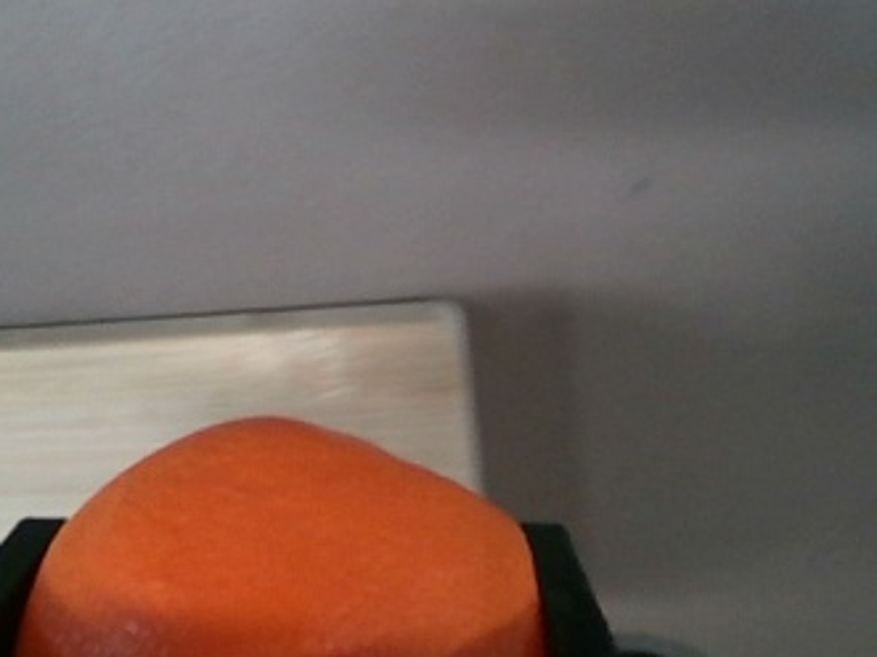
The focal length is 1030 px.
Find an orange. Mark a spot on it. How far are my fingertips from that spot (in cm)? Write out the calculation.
Where the fingertips would meet: at (290, 601), depth ≈ 16.4 cm
Orange: at (268, 626), depth ≈ 11.1 cm
Forward = object depth - fingertip depth = 11.1 - 16.4 = -5.3 cm
Right of the fingertips ≈ 0.1 cm
Down from the fingertips ≈ -1.8 cm
Distance = √(forward² + right² + down²) = √((-5.3)² + 0.1² + (-1.8)²) = 5.6 cm
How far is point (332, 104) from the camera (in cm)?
22.6
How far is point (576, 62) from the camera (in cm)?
21.7
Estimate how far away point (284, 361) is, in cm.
22.5
